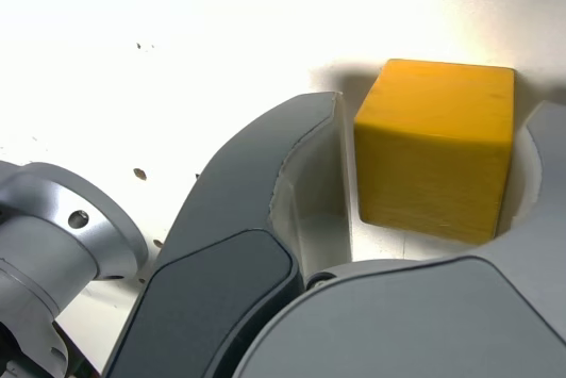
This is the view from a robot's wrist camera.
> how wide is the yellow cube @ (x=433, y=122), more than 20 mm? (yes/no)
Yes.
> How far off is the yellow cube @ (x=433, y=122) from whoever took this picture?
Approx. 10.6 cm.
